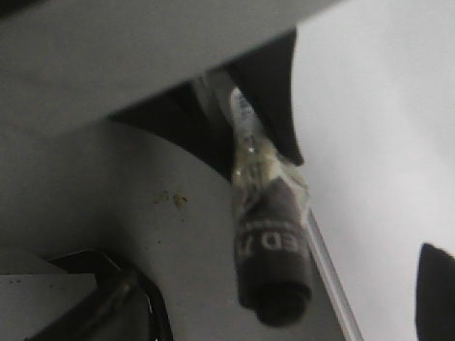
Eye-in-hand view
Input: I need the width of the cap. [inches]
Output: 0.5 in.
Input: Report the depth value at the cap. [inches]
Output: 4.7 in.
